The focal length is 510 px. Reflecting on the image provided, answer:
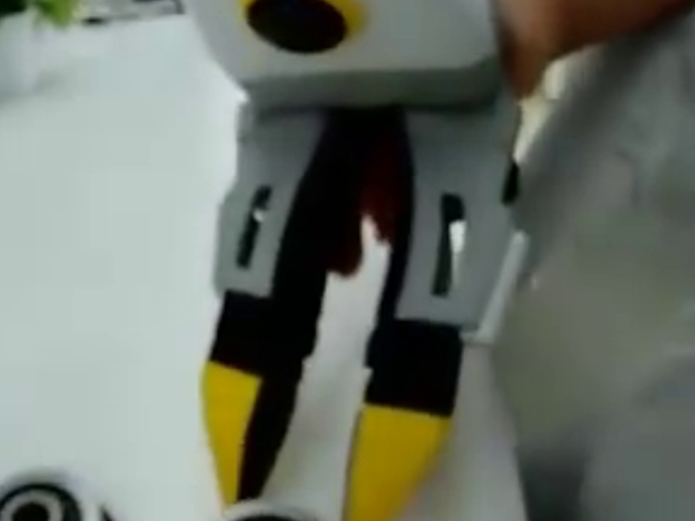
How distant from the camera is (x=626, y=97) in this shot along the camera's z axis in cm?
22.8

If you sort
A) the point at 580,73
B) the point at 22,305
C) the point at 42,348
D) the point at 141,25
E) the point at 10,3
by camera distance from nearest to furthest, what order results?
the point at 42,348, the point at 22,305, the point at 580,73, the point at 10,3, the point at 141,25

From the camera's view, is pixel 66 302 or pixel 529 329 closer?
pixel 66 302

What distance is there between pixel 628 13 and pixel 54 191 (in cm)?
38.8

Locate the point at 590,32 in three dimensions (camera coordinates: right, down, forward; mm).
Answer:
(122, -111, 213)

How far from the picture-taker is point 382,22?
0.340 ft

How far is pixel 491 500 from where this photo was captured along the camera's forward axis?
157 millimetres

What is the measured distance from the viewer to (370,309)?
242 mm

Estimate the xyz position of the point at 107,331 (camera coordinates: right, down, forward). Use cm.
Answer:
(-10.8, 3.1, 21.2)

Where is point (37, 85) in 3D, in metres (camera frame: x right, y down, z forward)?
(-0.484, -0.298, 0.685)

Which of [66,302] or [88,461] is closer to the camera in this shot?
[88,461]

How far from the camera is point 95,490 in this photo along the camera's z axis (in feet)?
0.469

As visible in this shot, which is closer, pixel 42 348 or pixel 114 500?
pixel 114 500

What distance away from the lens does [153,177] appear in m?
0.361

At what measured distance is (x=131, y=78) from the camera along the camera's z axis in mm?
681

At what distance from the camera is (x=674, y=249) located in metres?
0.193

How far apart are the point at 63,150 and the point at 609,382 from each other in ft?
1.501

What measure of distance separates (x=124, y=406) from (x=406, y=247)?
12.4 centimetres

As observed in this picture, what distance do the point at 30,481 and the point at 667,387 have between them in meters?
0.232

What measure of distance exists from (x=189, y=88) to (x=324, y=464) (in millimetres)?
570

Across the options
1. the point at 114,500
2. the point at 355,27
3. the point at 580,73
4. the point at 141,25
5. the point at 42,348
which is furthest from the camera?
the point at 141,25

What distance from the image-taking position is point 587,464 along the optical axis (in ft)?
0.608

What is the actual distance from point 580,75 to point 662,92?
0.180ft
